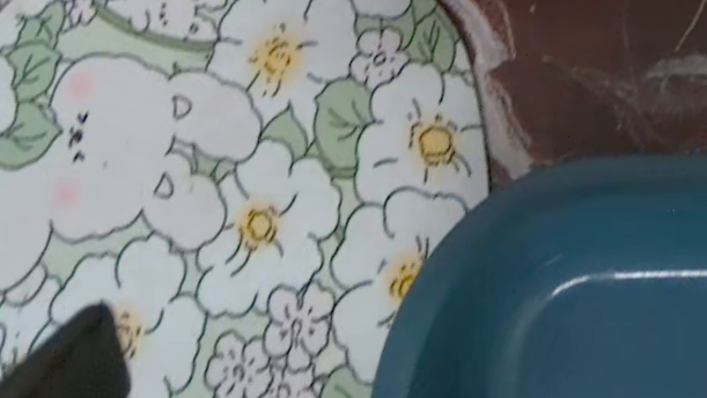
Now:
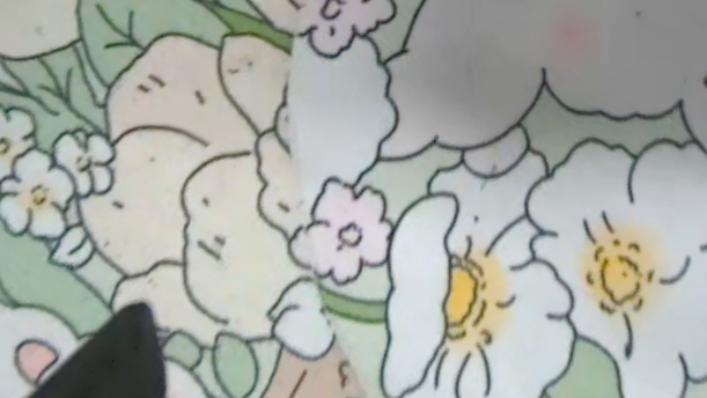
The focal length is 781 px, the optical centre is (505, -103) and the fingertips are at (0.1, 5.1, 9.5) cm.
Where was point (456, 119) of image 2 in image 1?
out of view
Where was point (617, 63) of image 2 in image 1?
[96, 200]
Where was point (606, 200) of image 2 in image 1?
[103, 291]
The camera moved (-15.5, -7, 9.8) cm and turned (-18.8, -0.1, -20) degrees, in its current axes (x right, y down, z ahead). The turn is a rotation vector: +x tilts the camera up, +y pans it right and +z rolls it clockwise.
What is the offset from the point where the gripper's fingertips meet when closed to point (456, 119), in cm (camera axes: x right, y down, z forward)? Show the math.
In image 1: out of view, so can't triangulate
Depth ≈ 14.8 cm
Right of the camera ≈ -0.9 cm
Down from the camera ≈ 3.9 cm
From the fingertips = (right, down, depth) − fingertips = (-0.9, 3.9, 14.8) − (0.1, 5.1, 9.5) = (-1.0, -1.2, 5.3) cm
Is that point where the fingertips would close? no
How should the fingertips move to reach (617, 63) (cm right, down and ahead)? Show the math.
In image 1: (96, 200)
Lens distortion: small
Corrected for the turn = (96, 200) rotated by (18.8, 0.1, 20) degrees = (81, -213)
Shift in x = 81 − 617 = -536 px
Pixels from centre = 81 − 505 = -424 px
Depth = (focal length × move right − pixels from centre × move ahead) / shift = (781 × (-15.5) − (-424) × 9.8) / (-536) = (-12105.5 − (-4155.2)) / (-536) = -7950.3 / (-536) = 14.8 cm
Right of the camera ≈ 2.1 cm
Down from the camera ≈ 2.9 cm
From the fingertips = (right, down, depth) − fingertips = (2.1, 2.9, 14.8) − (0.1, 5.1, 9.5) = (2.0, -2.2, 5.3) cm
Is that point where the fingertips would close? no
